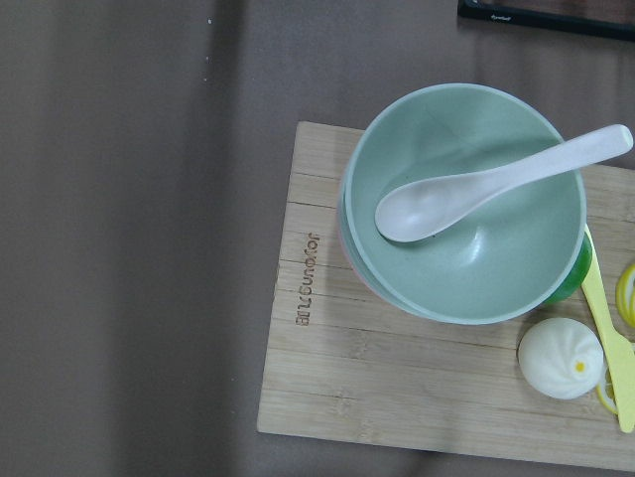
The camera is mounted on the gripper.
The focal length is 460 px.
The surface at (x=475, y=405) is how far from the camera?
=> 35.8 cm
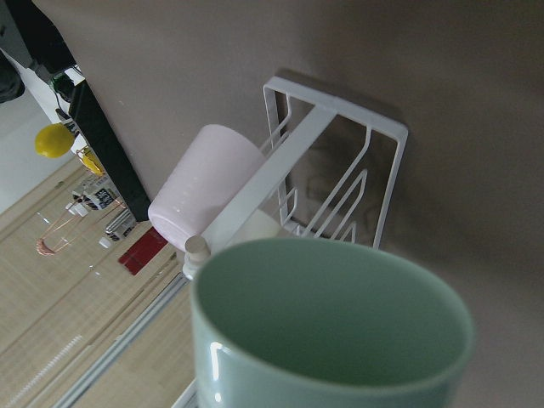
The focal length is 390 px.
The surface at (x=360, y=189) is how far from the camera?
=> 39.6 cm
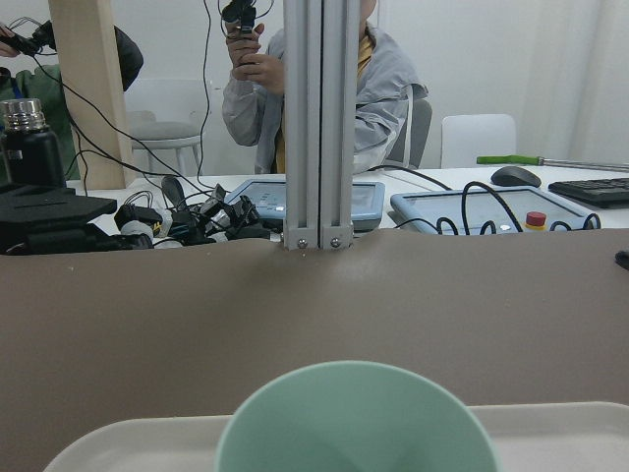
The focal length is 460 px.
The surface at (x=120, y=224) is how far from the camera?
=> 61.0 cm
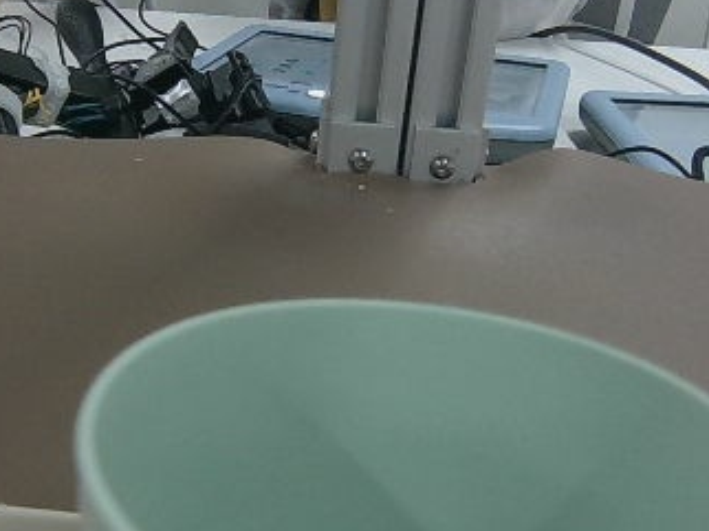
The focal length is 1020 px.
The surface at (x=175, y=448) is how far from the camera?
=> 14.4 cm
